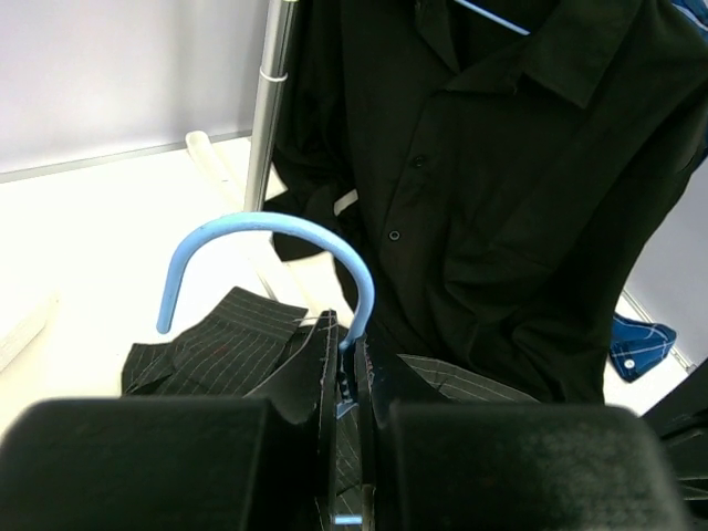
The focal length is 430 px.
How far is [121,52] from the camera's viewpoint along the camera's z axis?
497 mm

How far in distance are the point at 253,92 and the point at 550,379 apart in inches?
22.40

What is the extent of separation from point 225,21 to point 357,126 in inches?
8.55

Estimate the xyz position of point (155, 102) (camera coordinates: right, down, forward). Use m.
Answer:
(-0.268, -0.224, 0.572)

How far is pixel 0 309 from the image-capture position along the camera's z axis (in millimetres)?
454

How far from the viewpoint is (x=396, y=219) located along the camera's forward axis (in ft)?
1.70

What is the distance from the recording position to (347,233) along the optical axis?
596 millimetres

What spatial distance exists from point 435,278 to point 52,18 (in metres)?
0.50

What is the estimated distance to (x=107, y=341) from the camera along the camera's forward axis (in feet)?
1.53

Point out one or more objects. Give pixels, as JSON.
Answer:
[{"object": "hanger", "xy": [282, 221]}]

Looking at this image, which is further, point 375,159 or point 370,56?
point 375,159

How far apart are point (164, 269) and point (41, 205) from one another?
17.6 cm

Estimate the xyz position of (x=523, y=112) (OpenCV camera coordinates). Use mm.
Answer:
(151, -141, 385)

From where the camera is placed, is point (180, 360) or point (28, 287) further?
point (28, 287)

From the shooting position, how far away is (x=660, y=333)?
22.36 inches

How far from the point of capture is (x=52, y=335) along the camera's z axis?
1.493 feet

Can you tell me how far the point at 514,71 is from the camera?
1.141ft

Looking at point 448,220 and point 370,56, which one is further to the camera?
point 448,220
